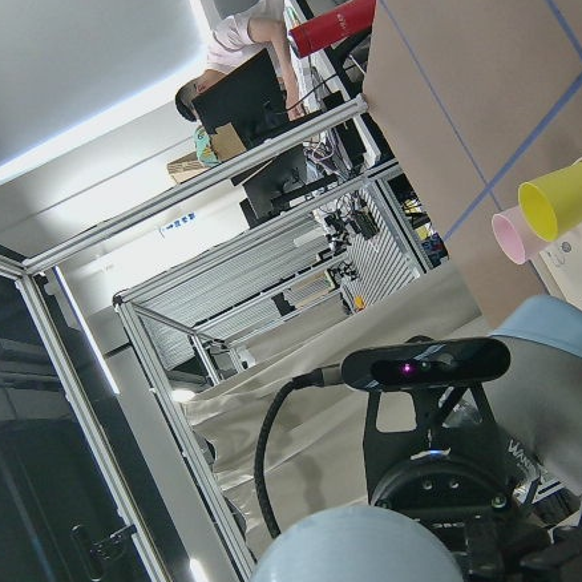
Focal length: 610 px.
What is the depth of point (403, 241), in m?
2.04
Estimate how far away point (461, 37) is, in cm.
86.9
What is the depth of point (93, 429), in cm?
138.7
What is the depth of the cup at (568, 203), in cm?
69.6
